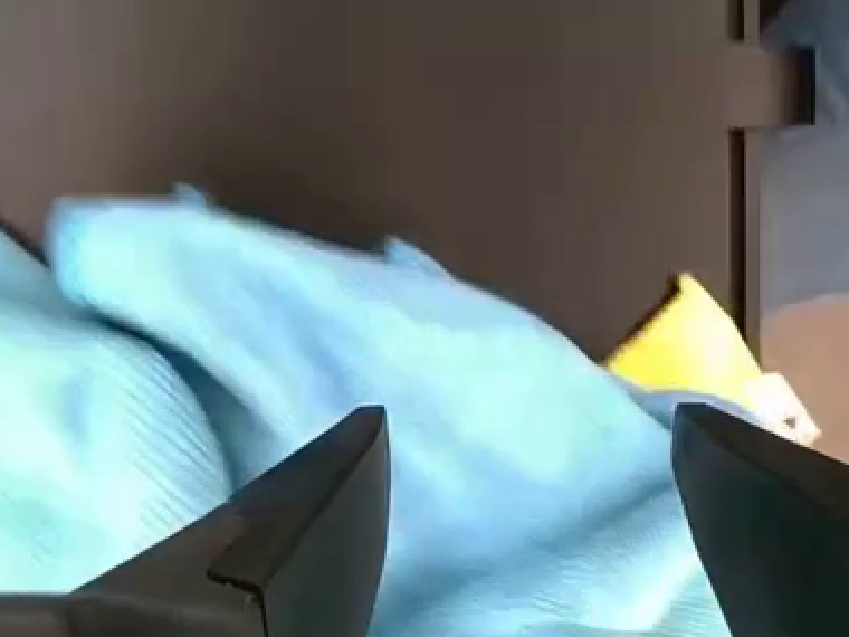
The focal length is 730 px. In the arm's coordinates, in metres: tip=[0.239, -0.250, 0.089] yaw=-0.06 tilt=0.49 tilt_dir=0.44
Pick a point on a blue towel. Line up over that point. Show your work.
Blue towel: at (79, 425)
Going straight down, the gripper lands at: (407, 382)
Error right in the picture ≈ -0.064 m
Error up in the picture ≈ -0.002 m
Picture right, in the arm's axes = (cos(yaw), sin(yaw)) = (cos(-0.06), sin(-0.06)) = (0.998, -0.060)
Picture up, in the arm's axes = (-sin(yaw), cos(yaw)) = (0.060, 0.998)
Move = error right × picture right + error up × picture up = -0.064 × (0.998, -0.060) + (-0.002) × (0.060, 0.998) = (-0.064, 0.002) m
Target = tip + move = (0.239, -0.250) + (-0.064, 0.002) = (0.175, -0.248) m
Distance to move = √((-0.064)² + 0.002²) = 0.064 m
Already lined up (within 0.02 m)? 0.064 ≥ 0.02, so no
